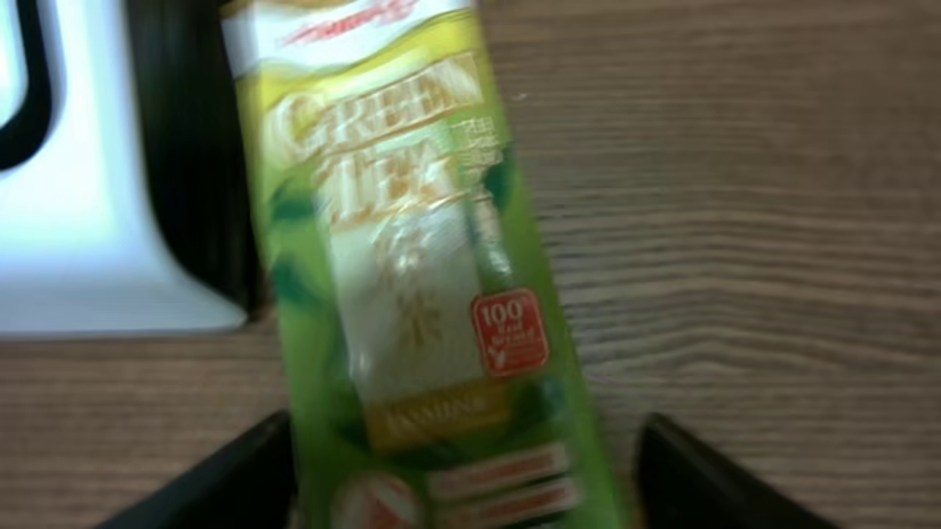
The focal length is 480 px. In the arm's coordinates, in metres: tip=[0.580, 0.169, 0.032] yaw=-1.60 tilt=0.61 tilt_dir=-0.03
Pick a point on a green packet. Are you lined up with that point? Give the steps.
Green packet: pixel (446, 432)
Spot straight below the gripper: (464, 437)
Error right in the image: about -0.003 m
Error up in the image: about 0.003 m
Image right, in the arm's axes = (cos(yaw), sin(yaw)) = (cos(-1.60), sin(-1.60)) = (-0.029, -1.000)
Image up, in the arm's axes = (-sin(yaw), cos(yaw)) = (1.000, -0.029)
Move = error right * image right + error up * image up = -0.003 * (-0.029, -1.000) + 0.003 * (1.000, -0.029) = (0.003, 0.003) m
Target = tip + move = (0.580, 0.169) + (0.003, 0.003) = (0.583, 0.172) m
Length of the move = sqrt(0.003^2 + 0.003^2) = 0.004 m
Lined up (within 0.02 m)? 0.004 < 0.02, so yes
